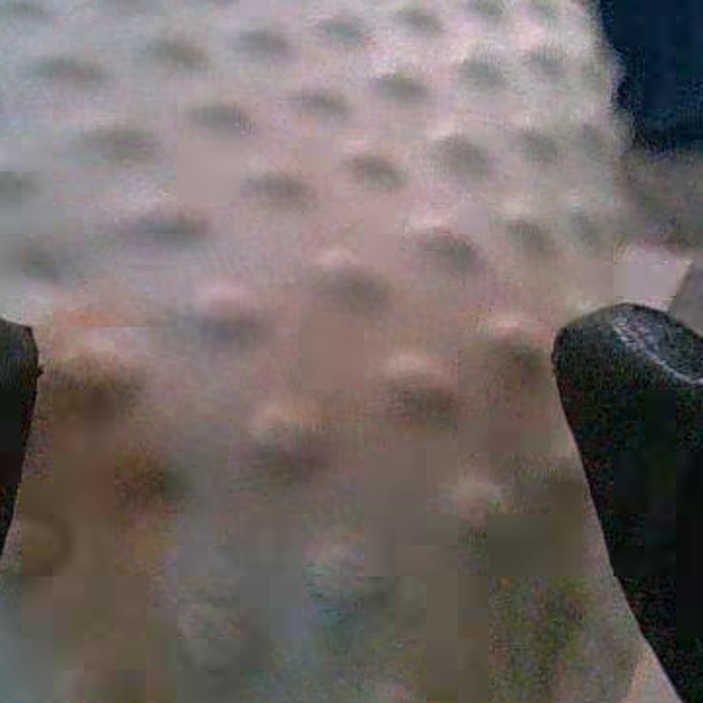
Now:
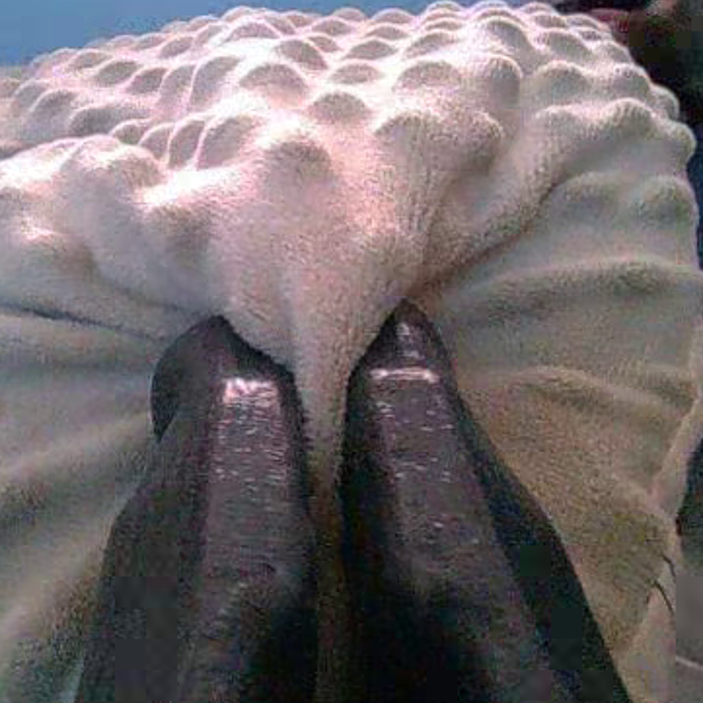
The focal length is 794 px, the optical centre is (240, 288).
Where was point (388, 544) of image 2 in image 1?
on the gripper
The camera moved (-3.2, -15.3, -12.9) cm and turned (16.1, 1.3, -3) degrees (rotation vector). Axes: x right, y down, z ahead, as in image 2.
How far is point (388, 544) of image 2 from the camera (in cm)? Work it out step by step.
Same point in image 1: it moves with the camera, so can't triangulate
Estimated depth ≈ 6.1 cm
